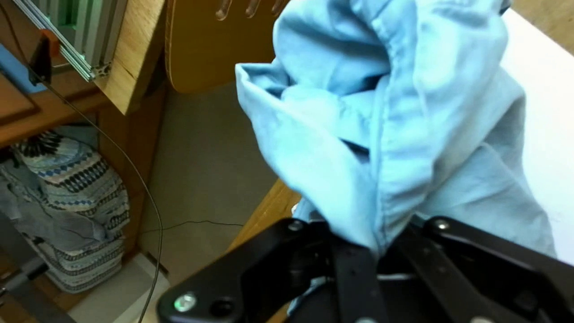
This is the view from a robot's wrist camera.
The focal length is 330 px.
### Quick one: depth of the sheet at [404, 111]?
Approximately 10.3 cm.

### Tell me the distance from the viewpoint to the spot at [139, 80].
Approximately 52.7 cm.

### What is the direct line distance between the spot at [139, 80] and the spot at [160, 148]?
Approximately 130.5 cm.

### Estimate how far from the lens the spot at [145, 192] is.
Approximately 202.8 cm.

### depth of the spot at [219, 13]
Approximately 35.5 cm.

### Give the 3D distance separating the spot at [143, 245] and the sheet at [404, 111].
Approximately 276.4 cm.

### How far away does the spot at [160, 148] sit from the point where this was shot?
Approximately 175.5 cm.

